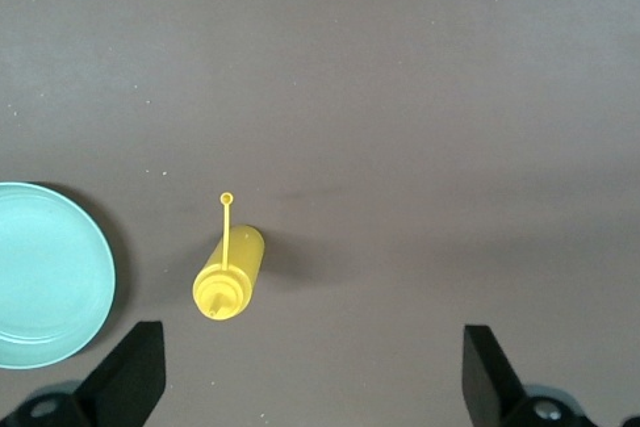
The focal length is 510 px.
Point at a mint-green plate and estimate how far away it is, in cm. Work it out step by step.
Position in the image: (21, 260)
Opposite edges: (22, 183), (22, 368)
Apparent span = 368 - 183 = 185 px
Real span: about 19.8 cm
Depth = focal length * real span / apparent span = 510 * 19.8 / 185 = 54.6 cm
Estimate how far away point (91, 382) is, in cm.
11.6
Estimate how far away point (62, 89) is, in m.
0.527
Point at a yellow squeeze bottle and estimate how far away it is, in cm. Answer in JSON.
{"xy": [222, 289], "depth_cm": 40.5}
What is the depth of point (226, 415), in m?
0.573
